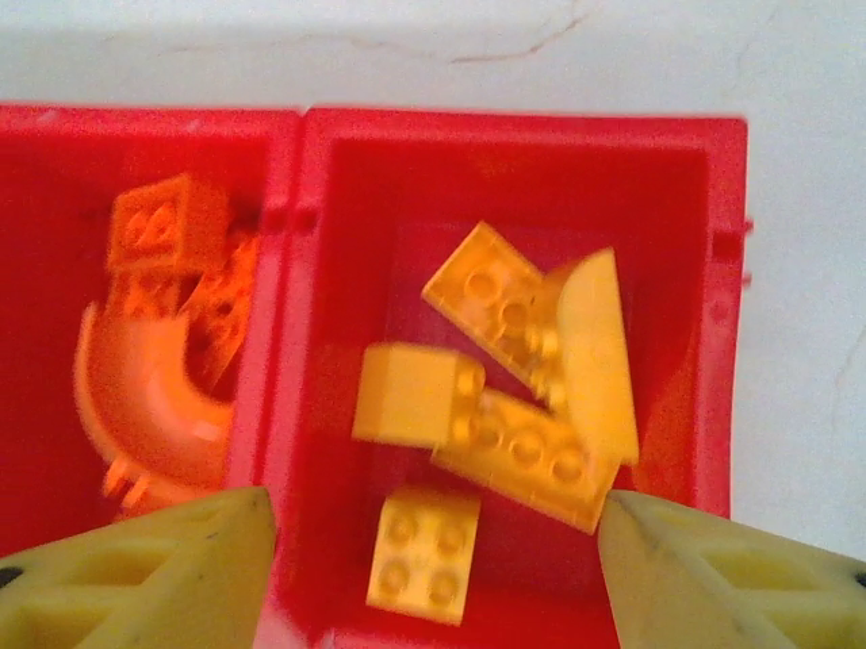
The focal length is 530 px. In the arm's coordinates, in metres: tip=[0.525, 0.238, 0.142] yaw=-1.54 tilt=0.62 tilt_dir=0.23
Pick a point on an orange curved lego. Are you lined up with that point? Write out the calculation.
Orange curved lego: at (160, 433)
Going straight down, the gripper lands at: (476, 454)
Error right in the image ≈ -0.103 m
Error up in the image ≈ 0.008 m
Image right, in the arm's axes = (cos(yaw), sin(yaw)) = (cos(-1.54), sin(-1.54)) = (0.031, -1.000)
Image up, in the arm's axes = (-sin(yaw), cos(yaw)) = (1.000, 0.031)
Move = error right × image right + error up × image up = -0.103 × (0.031, -1.000) + 0.008 × (1.000, 0.031) = (0.005, 0.103) m
Target = tip + move = (0.525, 0.238) + (0.005, 0.103) = (0.530, 0.341) m
Length of the move = √(0.005² + 0.103²) = 0.103 m
Lined up (within 0.02 m)? 0.103 ≥ 0.02, so no
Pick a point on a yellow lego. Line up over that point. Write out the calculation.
Yellow lego: at (425, 541)
Going straight down, the gripper lands at: (476, 454)
Error right in the image ≈ -0.015 m
Error up in the image ≈ -0.026 m
Image right, in the arm's axes = (cos(yaw), sin(yaw)) = (cos(-1.54), sin(-1.54)) = (0.031, -1.000)
Image up, in the arm's axes = (-sin(yaw), cos(yaw)) = (1.000, 0.031)
Move = error right × image right + error up × image up = -0.015 × (0.031, -1.000) + (-0.026) × (1.000, 0.031) = (-0.026, 0.014) m
Target = tip + move = (0.525, 0.238) + (-0.026, 0.014) = (0.499, 0.252) m
Length of the move = √((-0.026)² + 0.014²) = 0.030 m
Lined up to begin with (within 0.02 m)? 0.030 ≥ 0.02, so no
